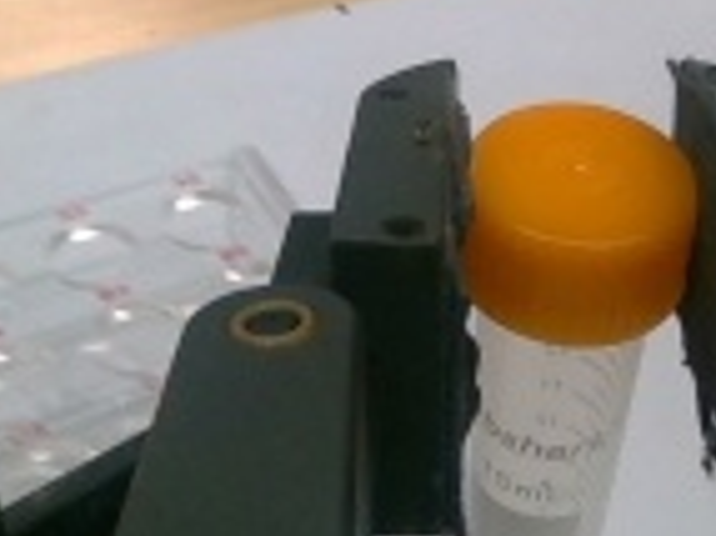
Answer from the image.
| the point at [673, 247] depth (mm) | 94 |
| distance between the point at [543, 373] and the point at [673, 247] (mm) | 17 |
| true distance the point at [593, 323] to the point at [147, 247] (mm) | 143 |
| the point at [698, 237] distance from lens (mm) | 95 |
